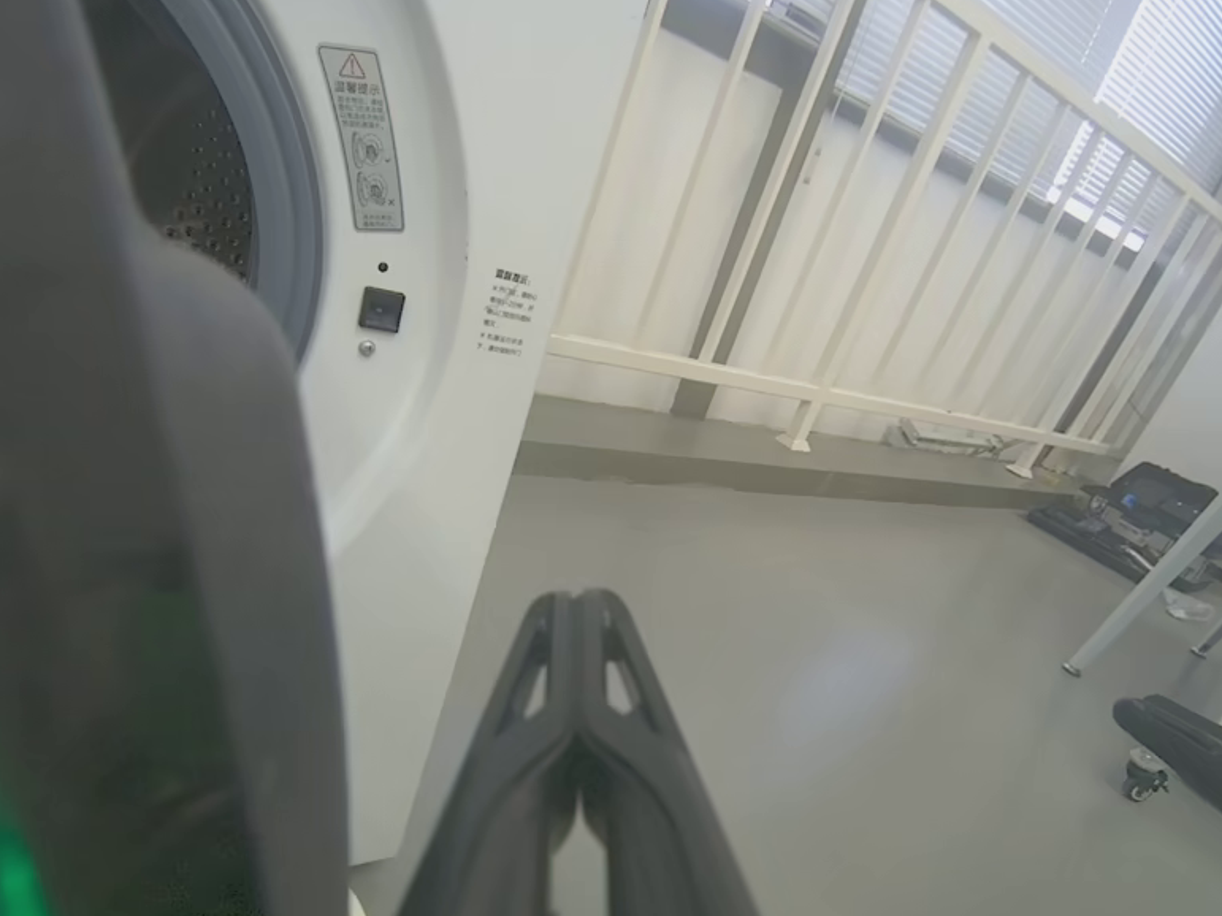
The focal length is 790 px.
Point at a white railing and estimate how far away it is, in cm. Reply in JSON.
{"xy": [967, 357], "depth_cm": 180.8}
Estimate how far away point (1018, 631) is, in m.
1.391
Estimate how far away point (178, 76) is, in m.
0.311
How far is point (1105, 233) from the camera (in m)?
1.779
